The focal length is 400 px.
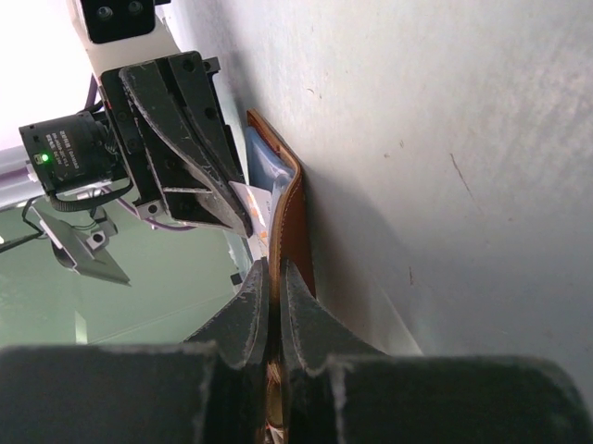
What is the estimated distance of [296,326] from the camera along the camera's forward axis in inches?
3.35

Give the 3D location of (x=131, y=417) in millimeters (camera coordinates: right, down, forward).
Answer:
(-12, 15, 29)

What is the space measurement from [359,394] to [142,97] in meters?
0.23

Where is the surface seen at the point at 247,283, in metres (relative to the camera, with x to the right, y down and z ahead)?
(-0.014, 0.018, 0.114)

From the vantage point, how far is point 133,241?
153.2 cm

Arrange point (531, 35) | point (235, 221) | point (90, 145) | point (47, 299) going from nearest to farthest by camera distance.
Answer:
point (531, 35) → point (235, 221) → point (90, 145) → point (47, 299)

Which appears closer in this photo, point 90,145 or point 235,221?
point 235,221

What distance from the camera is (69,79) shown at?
0.76 meters

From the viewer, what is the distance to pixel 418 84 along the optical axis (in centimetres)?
8.0

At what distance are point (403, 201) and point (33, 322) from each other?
5.940 feet

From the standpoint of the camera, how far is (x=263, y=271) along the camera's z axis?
0.12m

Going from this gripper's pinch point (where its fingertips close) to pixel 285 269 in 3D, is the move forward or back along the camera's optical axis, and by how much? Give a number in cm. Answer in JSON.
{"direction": "back", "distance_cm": 2.2}

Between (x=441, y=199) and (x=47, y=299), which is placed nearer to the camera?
(x=441, y=199)

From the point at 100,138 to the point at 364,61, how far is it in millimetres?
268

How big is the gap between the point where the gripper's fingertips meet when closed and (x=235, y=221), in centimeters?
7.4

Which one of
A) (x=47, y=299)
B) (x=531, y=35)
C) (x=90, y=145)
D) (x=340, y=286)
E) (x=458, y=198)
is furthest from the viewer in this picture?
(x=47, y=299)

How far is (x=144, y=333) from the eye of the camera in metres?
1.73

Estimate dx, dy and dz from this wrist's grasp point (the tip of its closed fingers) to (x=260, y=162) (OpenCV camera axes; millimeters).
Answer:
(-11, -49, 62)

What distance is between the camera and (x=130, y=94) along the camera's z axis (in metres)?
0.23

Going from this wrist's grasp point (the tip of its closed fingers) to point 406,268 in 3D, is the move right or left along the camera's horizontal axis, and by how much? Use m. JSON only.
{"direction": "right", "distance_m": 0.038}

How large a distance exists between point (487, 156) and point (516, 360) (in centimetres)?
4.4

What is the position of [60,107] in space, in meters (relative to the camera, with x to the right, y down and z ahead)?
(-0.484, -0.235, 0.793)

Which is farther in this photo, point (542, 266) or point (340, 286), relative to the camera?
point (340, 286)

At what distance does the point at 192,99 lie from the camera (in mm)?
239

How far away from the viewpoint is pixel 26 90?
2.437ft

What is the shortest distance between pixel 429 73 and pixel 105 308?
69.87 inches

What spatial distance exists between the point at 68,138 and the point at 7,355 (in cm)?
30.9
